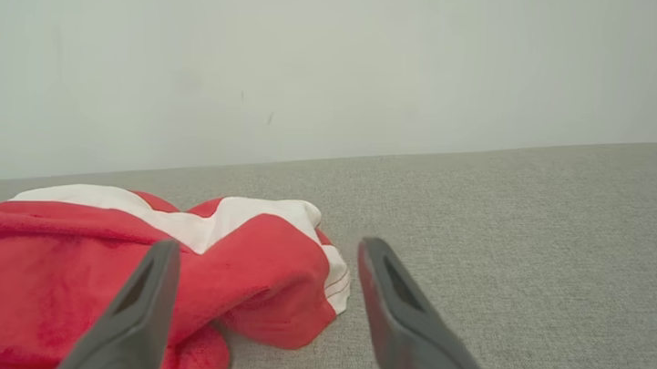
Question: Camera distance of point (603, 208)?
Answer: 13.0in

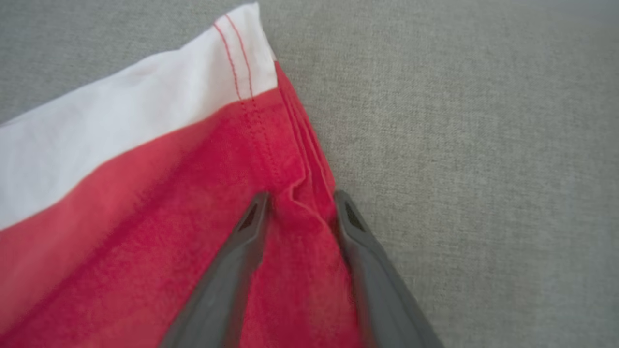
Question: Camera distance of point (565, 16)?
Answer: 4.7in

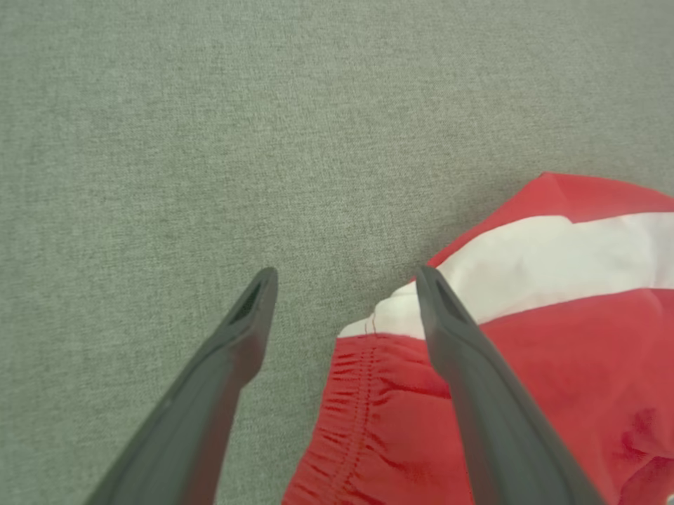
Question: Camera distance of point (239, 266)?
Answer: 5.6in

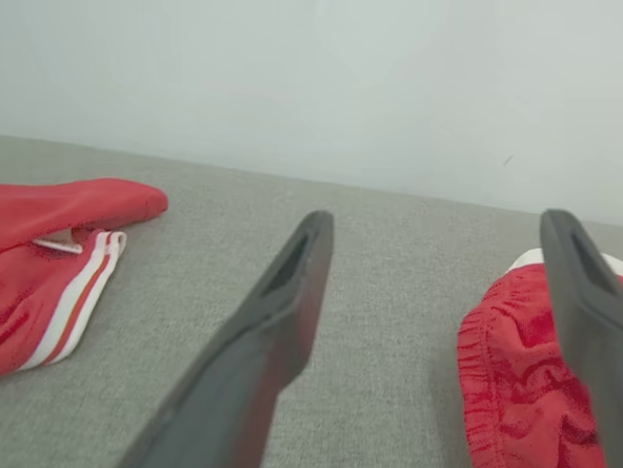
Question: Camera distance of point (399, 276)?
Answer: 13.3in

